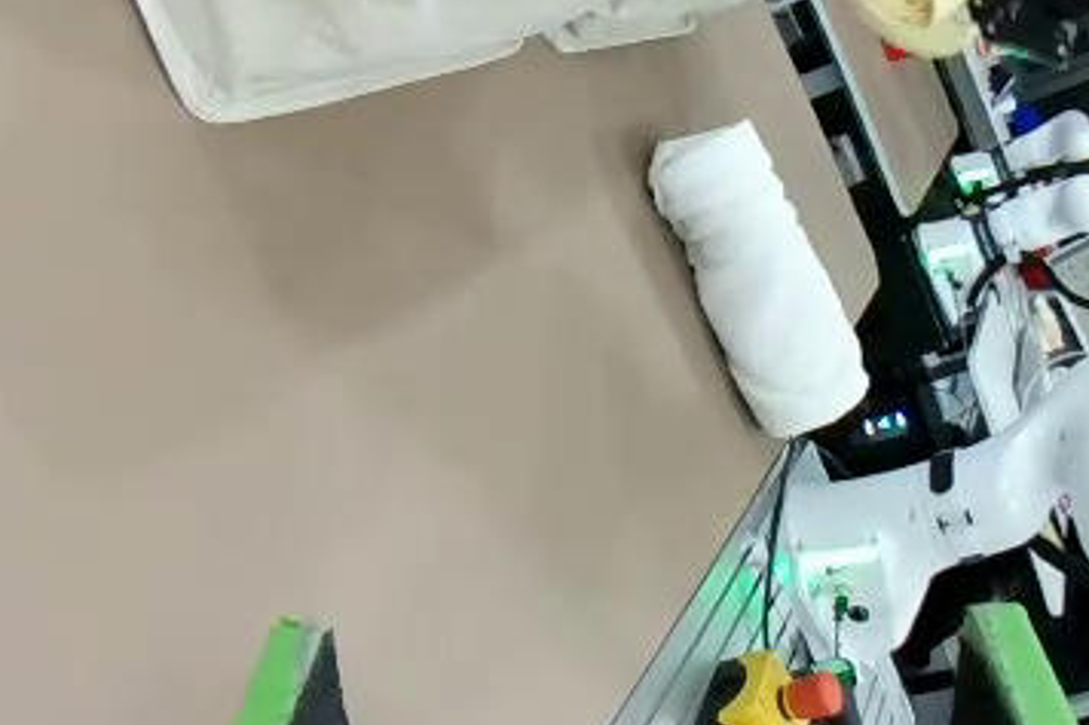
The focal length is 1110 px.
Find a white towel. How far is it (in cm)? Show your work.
Position in the image: (769, 295)
Opposite edges: (695, 135), (824, 422)
Size in pixels = √((824 − 695)² + (422 − 135)²) = 315 px
Real size ≈ 20.7 cm
Depth = focal length × real size ÷ size in pixels = 1110 × 20.7 ÷ 315 = 72.9 cm
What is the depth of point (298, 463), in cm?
38.2
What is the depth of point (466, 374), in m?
0.49
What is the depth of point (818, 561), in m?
1.06
